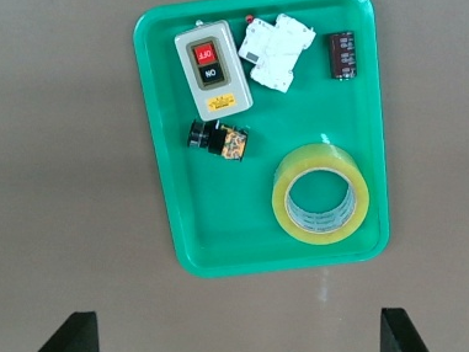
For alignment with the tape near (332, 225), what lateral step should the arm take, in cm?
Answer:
8.2 cm to the right, roughly.
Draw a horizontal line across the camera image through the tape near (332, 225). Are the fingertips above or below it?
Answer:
In the camera image, the fingertips are below the tape near (332, 225).
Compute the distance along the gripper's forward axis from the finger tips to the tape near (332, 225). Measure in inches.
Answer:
About 15.6 in, forward only.
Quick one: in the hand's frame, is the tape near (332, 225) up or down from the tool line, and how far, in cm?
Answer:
You'd move 7.7 cm down.
